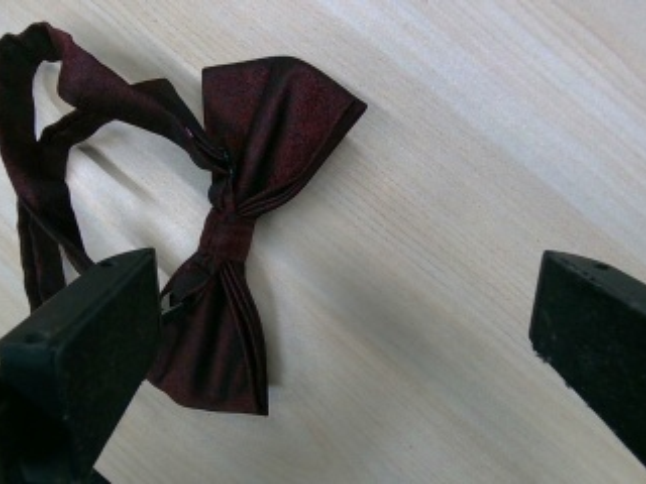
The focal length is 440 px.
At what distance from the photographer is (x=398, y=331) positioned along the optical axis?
0.520ft

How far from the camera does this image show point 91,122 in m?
0.153

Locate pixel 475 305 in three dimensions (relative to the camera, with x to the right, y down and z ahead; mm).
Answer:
(54, 22, 157)

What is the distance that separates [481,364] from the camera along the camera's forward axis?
6.20 inches

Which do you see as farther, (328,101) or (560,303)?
(328,101)

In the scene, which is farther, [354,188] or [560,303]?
[354,188]

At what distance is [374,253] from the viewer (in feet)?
0.518

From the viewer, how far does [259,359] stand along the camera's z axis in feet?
0.499

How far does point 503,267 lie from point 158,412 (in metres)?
0.138

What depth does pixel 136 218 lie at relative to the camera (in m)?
0.162

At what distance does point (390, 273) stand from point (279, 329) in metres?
0.045

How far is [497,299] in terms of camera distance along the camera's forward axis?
156mm

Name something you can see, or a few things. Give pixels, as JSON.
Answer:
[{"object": "bow tie", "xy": [237, 216]}]

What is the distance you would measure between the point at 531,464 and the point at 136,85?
18.9 cm

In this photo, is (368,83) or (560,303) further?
(368,83)

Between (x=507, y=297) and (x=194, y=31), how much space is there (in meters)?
0.147

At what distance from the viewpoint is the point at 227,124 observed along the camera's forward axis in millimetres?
151

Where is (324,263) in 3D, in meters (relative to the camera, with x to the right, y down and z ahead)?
(0.000, 0.008, 0.159)
